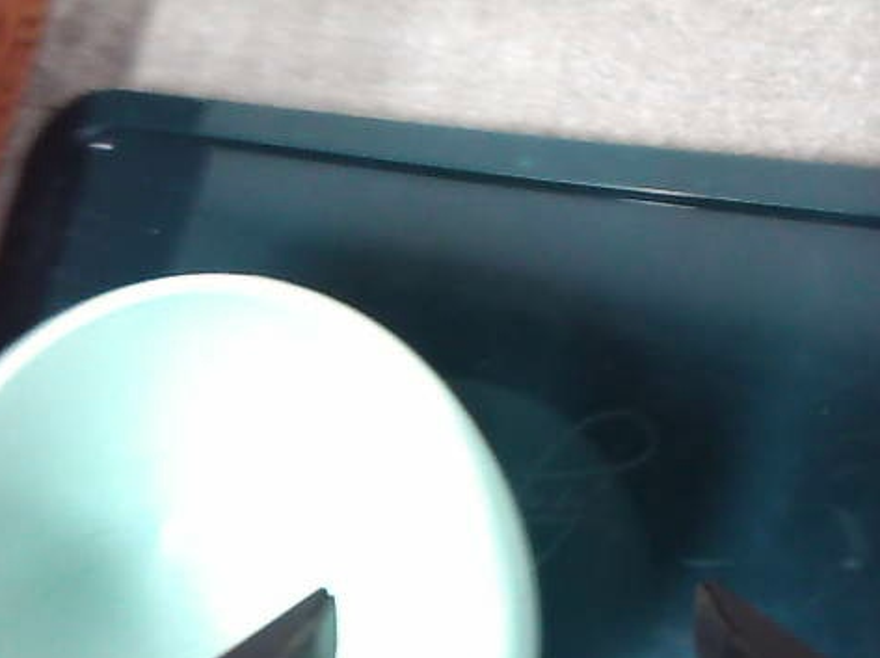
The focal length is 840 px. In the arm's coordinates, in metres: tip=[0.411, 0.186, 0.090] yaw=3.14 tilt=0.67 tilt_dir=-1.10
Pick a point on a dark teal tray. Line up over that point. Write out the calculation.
Dark teal tray: at (797, 385)
Going straight down, the gripper lands at: (599, 608)
Gap right in the picture ≈ 0.041 m
Gap up in the picture ≈ 0.043 m
Picture right, in the arm's axes = (cos(yaw), sin(yaw)) = (cos(3.14), sin(3.14)) = (-1.000, 0.002)
Picture up, in the arm's axes = (-sin(yaw), cos(yaw)) = (-0.002, -1.000)
Move = gap right · picture right + gap up · picture up = 0.041 · (-1.000, 0.002) + 0.043 · (-0.002, -1.000) = (-0.041, -0.043) m
Target = tip + move = (0.411, 0.186) + (-0.041, -0.043) = (0.370, 0.143) m
Length of the move = √((-0.041)² + (-0.043)²) = 0.059 m
Already lined up (within 0.02 m)? 0.059 ≥ 0.02, so no
